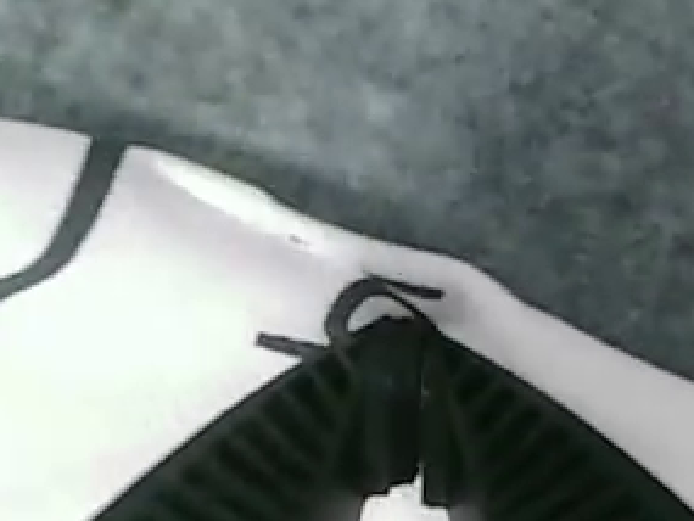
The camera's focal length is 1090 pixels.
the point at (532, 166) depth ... 10 cm
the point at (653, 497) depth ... 10 cm
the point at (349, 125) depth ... 10 cm
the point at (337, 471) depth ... 11 cm
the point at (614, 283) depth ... 11 cm
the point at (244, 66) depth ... 10 cm
